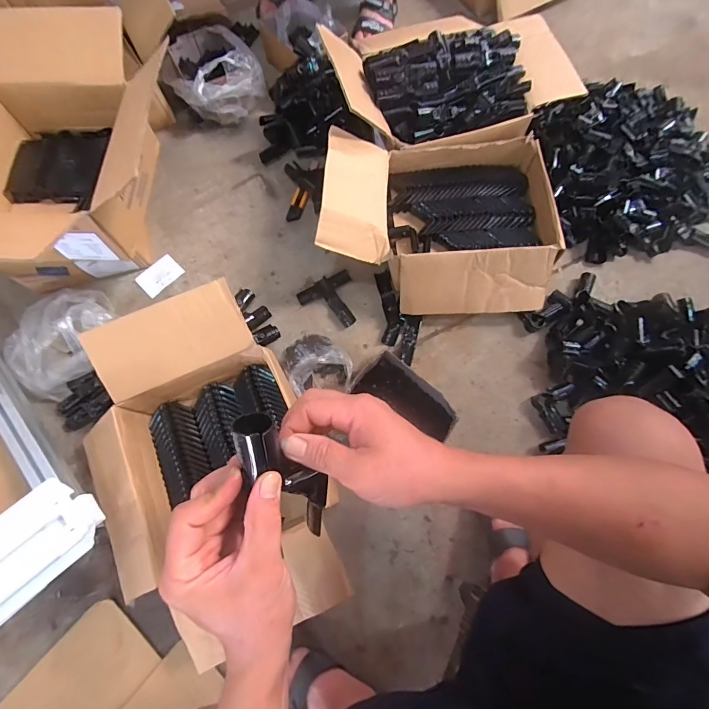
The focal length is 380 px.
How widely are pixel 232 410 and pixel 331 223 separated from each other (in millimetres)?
414

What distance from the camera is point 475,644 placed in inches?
17.55

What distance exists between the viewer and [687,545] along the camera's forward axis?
270 mm

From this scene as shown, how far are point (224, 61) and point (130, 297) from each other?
63.5 centimetres

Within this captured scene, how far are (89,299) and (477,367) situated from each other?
85.9cm

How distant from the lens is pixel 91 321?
76.4cm

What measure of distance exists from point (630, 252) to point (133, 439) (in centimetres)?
111.8

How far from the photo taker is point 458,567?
0.703m

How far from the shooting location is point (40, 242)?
58.1cm

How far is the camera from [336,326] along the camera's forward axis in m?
0.840

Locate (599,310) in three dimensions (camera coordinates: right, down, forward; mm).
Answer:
(541, -97, 837)

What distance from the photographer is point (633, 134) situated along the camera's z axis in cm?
90.3

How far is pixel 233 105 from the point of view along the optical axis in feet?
3.301

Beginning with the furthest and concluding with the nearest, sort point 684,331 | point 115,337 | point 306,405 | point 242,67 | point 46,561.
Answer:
point 242,67 > point 684,331 > point 115,337 > point 46,561 > point 306,405

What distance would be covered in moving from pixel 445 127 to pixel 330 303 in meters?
0.474

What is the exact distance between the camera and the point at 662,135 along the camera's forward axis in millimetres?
932

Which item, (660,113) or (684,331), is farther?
(660,113)

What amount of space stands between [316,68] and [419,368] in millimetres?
773

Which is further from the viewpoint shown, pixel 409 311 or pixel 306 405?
pixel 409 311

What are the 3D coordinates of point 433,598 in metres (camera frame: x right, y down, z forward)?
(0.145, 0.446, 0.694)

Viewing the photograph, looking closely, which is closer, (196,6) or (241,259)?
(241,259)

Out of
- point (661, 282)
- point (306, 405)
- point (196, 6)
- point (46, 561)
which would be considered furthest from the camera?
point (196, 6)

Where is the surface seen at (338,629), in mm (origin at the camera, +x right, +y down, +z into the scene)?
(-28, 490, 676)
